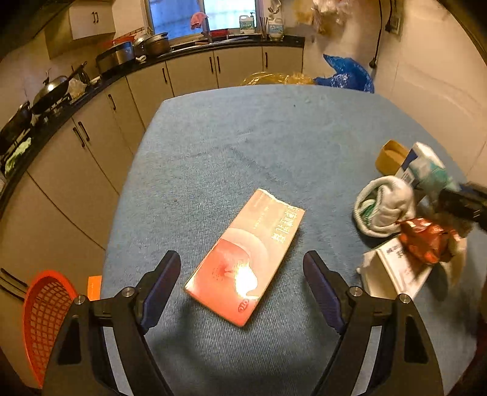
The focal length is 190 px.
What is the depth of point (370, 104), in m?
0.364
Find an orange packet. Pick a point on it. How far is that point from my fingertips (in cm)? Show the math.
Where the fingertips would meet: at (241, 251), depth ≈ 13.1 cm
Orange packet: at (234, 275), depth ≈ 11.6 cm
Ahead = object depth - fingertip depth = 11.6 - 13.1 = -1.5 cm
Right of the fingertips ≈ -0.5 cm
Down from the fingertips ≈ 1.3 cm
Distance = sqrt(ahead^2 + right^2 + down^2) = sqrt((-1.5)^2 + (-0.5)^2 + 1.3^2) = 2.0 cm
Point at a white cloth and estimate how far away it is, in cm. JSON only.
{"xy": [386, 201], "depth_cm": 11.7}
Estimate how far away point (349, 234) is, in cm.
15.4
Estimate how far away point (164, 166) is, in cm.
22.8
